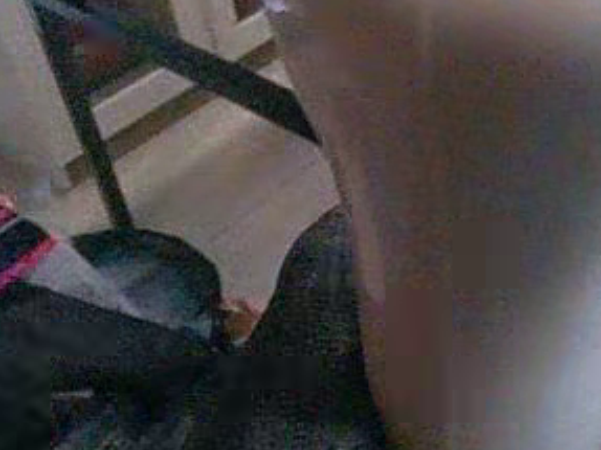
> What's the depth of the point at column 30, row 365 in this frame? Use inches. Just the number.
31.5
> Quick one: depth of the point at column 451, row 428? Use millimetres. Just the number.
58
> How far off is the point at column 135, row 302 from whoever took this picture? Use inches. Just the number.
37.0
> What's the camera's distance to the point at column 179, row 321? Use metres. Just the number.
0.930
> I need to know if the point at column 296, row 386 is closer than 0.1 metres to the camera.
yes
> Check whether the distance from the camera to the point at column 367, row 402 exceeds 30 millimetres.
yes
